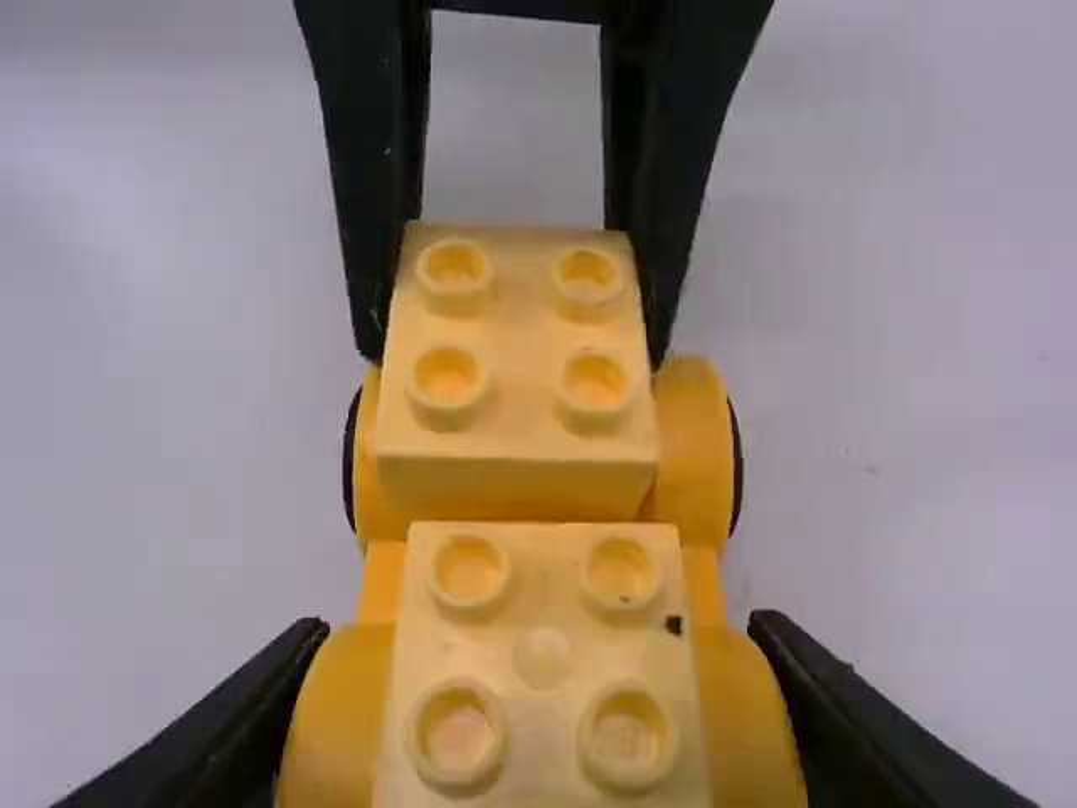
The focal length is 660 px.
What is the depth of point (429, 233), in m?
0.092
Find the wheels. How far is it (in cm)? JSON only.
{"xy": [337, 724], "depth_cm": 6.9}
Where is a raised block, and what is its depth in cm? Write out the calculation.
Location: (512, 354)
Edges: (382, 371), (650, 371)
Apparent span = 650 - 382 = 268 px
True span ≈ 3.3 cm
Depth = focal length * true span / apparent span = 660 * 3.3 / 268 = 8.1 cm
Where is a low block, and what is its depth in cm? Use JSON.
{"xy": [541, 657], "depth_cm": 6.7}
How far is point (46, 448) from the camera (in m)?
0.130
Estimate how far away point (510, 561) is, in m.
0.072
